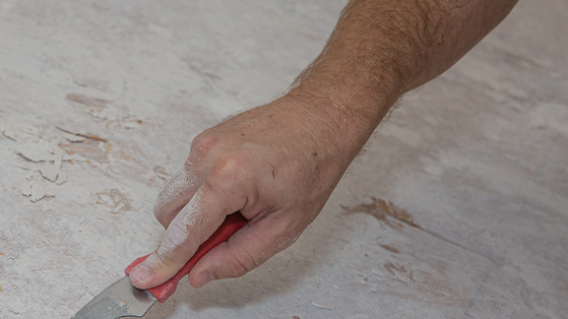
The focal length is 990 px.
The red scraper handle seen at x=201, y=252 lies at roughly 70.8 cm from the camera.
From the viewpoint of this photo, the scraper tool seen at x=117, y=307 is 70.0 cm away.
